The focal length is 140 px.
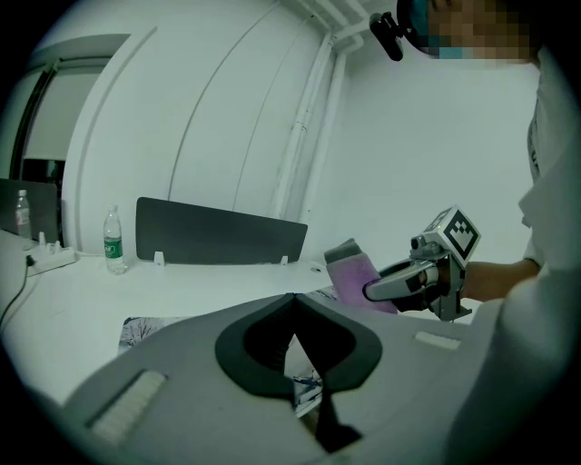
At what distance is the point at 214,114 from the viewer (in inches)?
18.37

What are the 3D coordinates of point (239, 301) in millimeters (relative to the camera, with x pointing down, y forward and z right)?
(234, 396, -172)

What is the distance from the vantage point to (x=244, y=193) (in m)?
0.670

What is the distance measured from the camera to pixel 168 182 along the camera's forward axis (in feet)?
1.451

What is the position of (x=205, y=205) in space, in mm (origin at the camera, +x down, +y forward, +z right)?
(-108, 569, -402)

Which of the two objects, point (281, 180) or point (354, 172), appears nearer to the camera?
point (281, 180)

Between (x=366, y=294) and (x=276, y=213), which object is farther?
(x=276, y=213)

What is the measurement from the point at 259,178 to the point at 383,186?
69.4cm

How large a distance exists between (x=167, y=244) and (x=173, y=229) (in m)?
0.068

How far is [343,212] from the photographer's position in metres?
0.830

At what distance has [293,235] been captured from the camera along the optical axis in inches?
29.76

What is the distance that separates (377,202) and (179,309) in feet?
3.156

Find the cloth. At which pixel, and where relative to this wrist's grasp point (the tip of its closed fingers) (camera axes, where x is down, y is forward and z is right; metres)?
(354, 272), offset (0.008, 0.070, 0.080)

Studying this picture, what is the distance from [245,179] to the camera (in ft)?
2.135

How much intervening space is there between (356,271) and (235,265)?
0.577m

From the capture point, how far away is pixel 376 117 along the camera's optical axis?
68.1cm

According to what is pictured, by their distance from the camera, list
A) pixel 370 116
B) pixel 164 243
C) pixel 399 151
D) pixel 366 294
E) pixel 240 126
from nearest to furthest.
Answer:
pixel 366 294 → pixel 164 243 → pixel 240 126 → pixel 399 151 → pixel 370 116

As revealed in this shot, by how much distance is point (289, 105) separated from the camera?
2.145ft
